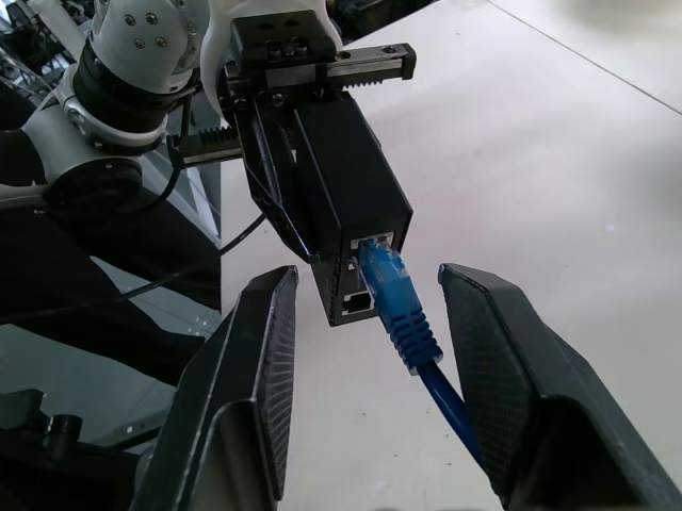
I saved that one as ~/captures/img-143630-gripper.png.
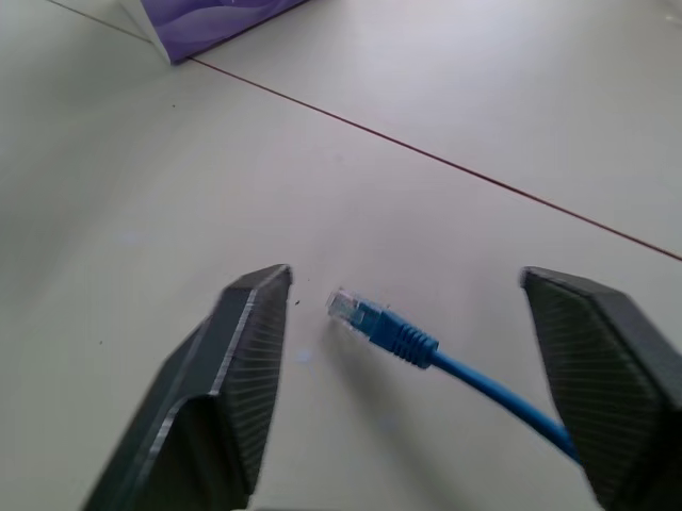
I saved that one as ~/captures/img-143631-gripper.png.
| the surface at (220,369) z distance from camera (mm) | 60 |
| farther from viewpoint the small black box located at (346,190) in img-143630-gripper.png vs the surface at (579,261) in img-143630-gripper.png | surface at (579,261) in img-143630-gripper.png |
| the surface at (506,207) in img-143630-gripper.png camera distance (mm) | 314 |
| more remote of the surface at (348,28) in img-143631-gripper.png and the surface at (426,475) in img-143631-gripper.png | surface at (348,28) in img-143631-gripper.png |
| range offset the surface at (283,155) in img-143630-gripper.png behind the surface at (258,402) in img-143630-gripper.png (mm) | 72 |
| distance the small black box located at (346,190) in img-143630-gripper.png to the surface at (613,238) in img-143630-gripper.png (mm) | 232 |
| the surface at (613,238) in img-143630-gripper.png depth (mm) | 265 |
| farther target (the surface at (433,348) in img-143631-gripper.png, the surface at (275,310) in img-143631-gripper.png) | surface at (433,348) in img-143631-gripper.png |
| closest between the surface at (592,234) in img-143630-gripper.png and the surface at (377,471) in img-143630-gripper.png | surface at (377,471) in img-143630-gripper.png |
